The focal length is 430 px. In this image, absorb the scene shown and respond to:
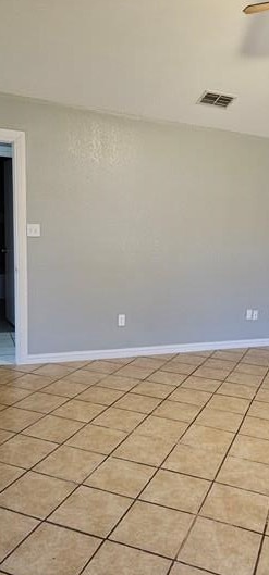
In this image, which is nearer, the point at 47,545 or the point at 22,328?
the point at 47,545

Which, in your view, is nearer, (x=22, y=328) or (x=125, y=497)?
(x=125, y=497)

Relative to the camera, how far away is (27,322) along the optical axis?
395 centimetres

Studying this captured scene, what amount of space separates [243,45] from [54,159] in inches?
68.1

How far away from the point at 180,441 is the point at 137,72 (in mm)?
2755

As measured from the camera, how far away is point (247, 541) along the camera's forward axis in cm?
177

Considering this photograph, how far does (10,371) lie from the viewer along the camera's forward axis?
152 inches

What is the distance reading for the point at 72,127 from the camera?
383 centimetres

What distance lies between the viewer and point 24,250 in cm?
382

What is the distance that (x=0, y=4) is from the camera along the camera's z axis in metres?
2.79

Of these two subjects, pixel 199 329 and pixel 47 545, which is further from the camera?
pixel 199 329

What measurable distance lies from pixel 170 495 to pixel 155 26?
2913 millimetres

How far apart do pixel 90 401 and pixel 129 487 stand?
1.12 metres

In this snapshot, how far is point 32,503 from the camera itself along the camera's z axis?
2026 millimetres

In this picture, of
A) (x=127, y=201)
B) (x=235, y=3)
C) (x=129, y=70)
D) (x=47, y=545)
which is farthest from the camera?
(x=127, y=201)

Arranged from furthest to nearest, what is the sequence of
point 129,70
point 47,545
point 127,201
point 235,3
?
point 127,201 → point 129,70 → point 235,3 → point 47,545

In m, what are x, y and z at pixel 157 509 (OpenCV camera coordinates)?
(0.11, 1.04, 1.98)

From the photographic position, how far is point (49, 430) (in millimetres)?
2747

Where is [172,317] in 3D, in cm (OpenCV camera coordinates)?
(40, 32, 446)

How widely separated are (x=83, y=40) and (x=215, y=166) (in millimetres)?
1758

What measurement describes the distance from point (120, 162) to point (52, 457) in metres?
2.64

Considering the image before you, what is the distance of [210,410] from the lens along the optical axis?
3.09 m

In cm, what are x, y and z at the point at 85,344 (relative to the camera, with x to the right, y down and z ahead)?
(-46, 55, 420)
